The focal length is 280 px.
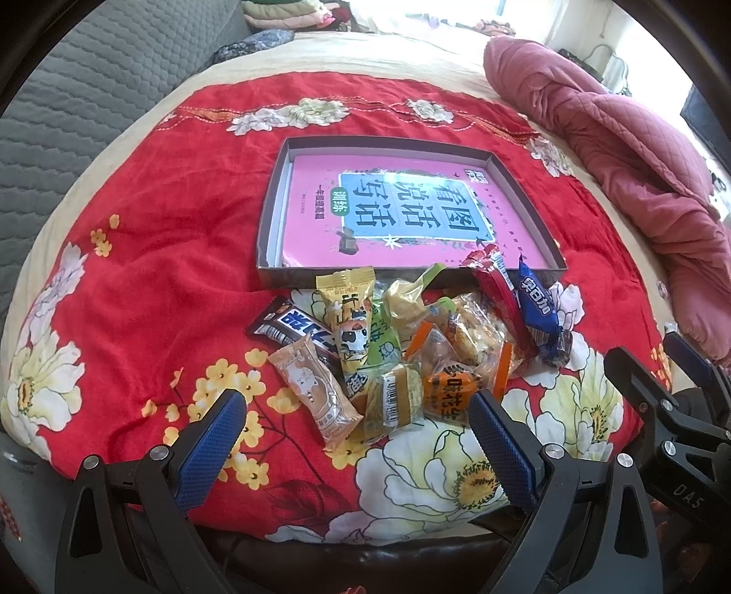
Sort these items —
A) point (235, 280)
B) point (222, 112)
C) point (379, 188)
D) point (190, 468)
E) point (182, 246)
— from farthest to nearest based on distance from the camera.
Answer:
point (222, 112)
point (379, 188)
point (182, 246)
point (235, 280)
point (190, 468)

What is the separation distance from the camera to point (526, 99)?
50.5 cm

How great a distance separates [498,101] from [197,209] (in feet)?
2.83

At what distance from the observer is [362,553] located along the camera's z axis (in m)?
0.17

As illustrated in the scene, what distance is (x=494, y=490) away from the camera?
0.16 metres

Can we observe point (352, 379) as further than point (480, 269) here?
No

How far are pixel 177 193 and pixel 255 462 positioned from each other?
12.13 inches

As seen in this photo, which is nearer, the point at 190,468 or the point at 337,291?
the point at 190,468

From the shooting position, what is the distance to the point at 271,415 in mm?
176

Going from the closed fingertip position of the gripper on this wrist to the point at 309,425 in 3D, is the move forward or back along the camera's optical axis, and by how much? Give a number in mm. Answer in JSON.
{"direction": "forward", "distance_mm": 45}

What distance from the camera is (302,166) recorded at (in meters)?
0.32

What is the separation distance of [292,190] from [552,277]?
29.9cm

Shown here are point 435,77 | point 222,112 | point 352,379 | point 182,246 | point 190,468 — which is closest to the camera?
point 190,468

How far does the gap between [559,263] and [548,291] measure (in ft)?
0.11

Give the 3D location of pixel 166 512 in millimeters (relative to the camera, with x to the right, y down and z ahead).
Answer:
(-45, 47, 41)

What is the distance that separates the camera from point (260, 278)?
21.3 cm

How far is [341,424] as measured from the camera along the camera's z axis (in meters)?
0.16

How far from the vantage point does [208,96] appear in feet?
1.39

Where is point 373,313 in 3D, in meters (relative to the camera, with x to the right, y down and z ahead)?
(0.009, 0.000, 0.198)

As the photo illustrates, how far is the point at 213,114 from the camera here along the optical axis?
384 millimetres

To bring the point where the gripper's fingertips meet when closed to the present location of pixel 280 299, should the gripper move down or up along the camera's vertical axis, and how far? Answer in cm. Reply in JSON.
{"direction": "up", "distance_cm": 4.6}

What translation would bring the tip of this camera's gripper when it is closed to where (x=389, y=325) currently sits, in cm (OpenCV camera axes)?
(2.1, -2.6, 6.5)

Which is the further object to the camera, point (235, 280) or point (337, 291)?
point (235, 280)

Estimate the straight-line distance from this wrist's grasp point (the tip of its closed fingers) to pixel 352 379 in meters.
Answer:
0.05

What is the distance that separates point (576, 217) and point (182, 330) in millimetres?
537

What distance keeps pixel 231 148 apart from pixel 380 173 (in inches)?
8.75

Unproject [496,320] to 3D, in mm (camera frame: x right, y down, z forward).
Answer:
(111, 6, 211)
